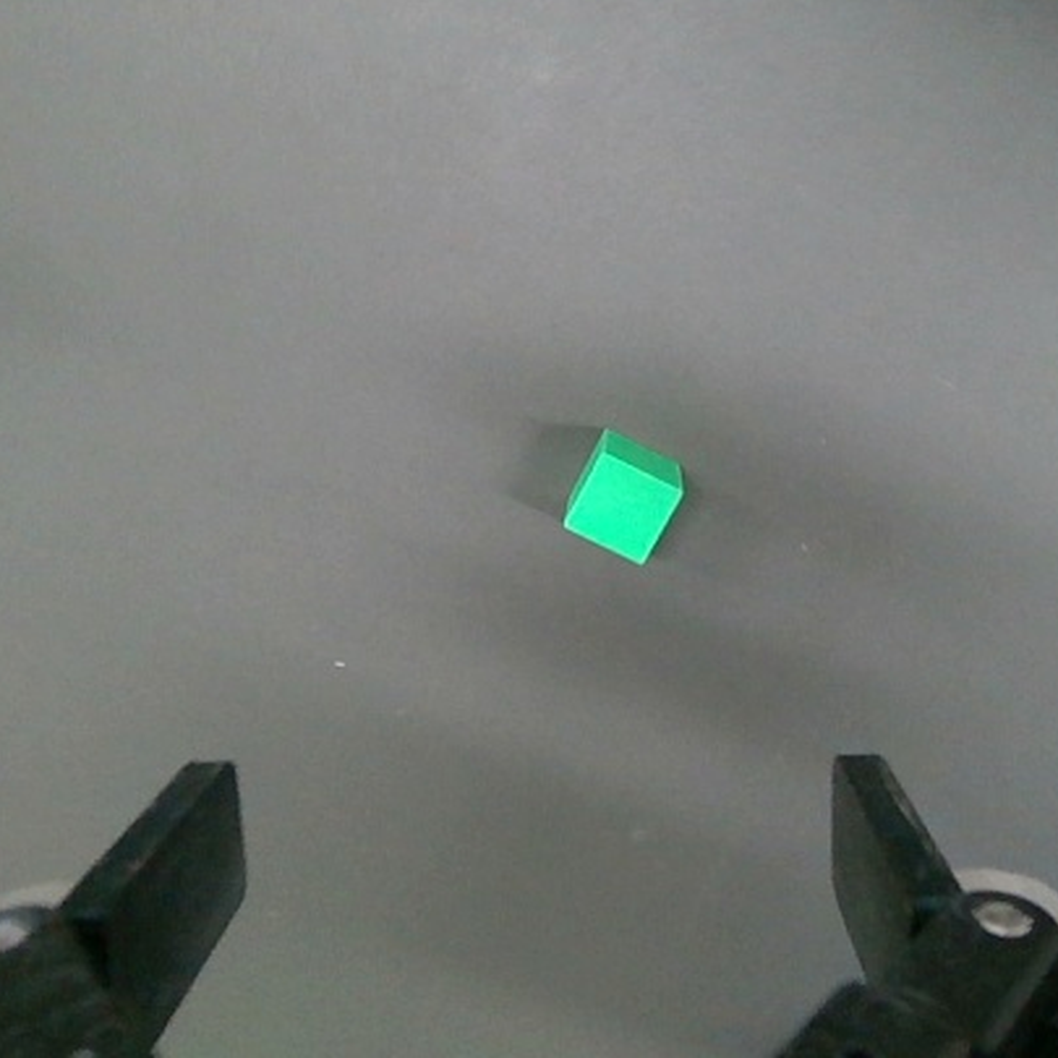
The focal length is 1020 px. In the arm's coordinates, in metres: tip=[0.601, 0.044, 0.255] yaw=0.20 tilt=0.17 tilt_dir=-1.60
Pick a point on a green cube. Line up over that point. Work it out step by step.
Green cube: pixel (628, 495)
Spot straight below the gripper: (601, 442)
Gap right in the image ≈ 0.010 m
Gap up in the image ≈ -0.017 m
Image right, in the arm's axes = (cos(yaw), sin(yaw)) = (cos(0.20), sin(0.20)) = (0.980, 0.199)
Image up, in the arm's axes = (-sin(yaw), cos(yaw)) = (-0.199, 0.980)
Move = gap right × image right + gap up × image up = 0.010 × (0.980, 0.199) + (-0.017) × (-0.199, 0.980) = (0.013, -0.015) m
New position = tip + move = (0.601, 0.044) + (0.013, -0.015) = (0.614, 0.029) m
Distance to move = √(0.013² + (-0.015)²) = 0.01985 m
Lined up before the move (within 0.02 m)? 0.01985 < 0.02, so yes
